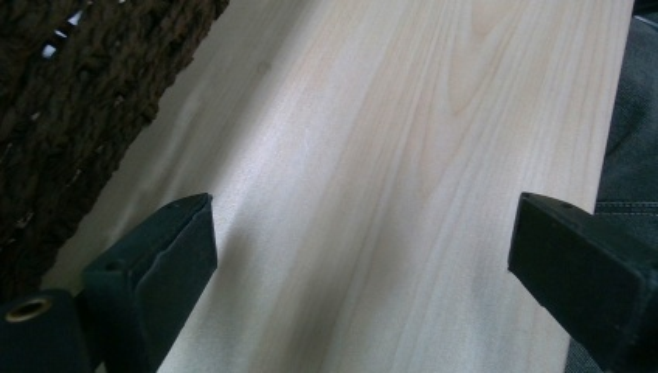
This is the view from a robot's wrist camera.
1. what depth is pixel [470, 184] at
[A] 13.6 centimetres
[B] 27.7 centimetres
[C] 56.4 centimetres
A
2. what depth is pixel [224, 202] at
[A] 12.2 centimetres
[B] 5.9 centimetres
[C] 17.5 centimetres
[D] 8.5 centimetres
A
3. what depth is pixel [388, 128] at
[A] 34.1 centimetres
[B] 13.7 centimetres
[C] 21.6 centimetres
B
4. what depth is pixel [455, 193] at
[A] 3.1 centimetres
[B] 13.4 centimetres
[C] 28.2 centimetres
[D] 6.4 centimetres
B
